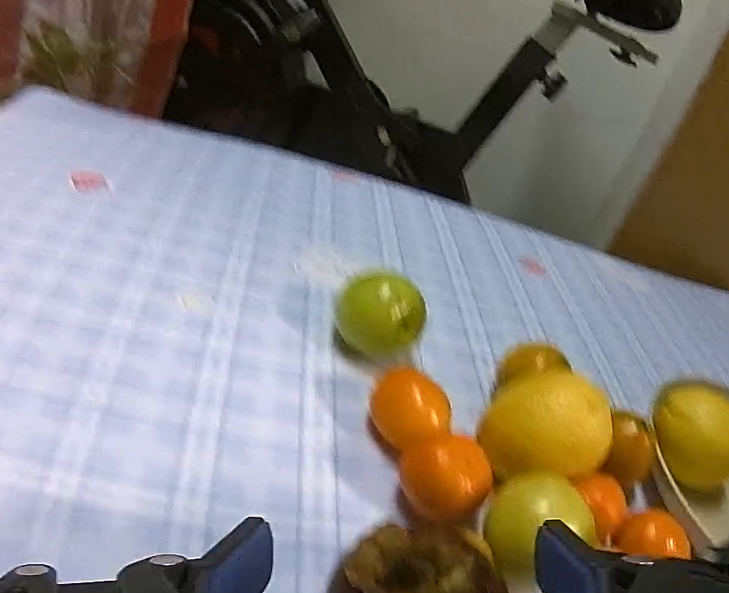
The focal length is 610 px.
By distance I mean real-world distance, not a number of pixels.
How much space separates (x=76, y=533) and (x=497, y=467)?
18.5 centimetres

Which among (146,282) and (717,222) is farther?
(717,222)

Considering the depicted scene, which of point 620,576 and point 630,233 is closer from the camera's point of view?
point 620,576

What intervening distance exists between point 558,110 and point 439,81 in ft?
0.923

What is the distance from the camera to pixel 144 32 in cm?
102.0

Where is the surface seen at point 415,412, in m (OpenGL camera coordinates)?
(0.023, -0.051, -0.269)

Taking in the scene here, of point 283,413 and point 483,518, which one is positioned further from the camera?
point 283,413

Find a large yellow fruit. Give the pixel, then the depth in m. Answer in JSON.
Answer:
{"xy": [546, 424], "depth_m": 0.261}

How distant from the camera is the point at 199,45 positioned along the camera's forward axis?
121.4cm

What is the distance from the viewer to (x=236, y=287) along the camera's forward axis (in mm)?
352

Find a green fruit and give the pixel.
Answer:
[535,521]

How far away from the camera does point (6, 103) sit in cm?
81.6

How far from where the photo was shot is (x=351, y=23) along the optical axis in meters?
1.396

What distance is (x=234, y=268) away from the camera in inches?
14.39

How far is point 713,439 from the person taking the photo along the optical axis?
0.299m

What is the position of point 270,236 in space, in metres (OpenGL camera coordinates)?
(-0.063, 0.041, -0.412)

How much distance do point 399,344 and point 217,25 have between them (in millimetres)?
1099

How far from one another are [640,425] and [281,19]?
3.560ft

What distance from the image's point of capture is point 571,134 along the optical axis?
1331 millimetres

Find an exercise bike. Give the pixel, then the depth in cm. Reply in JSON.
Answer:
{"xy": [379, 102], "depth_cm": 95.8}

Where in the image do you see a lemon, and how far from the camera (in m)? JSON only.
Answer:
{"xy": [699, 434], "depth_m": 0.301}
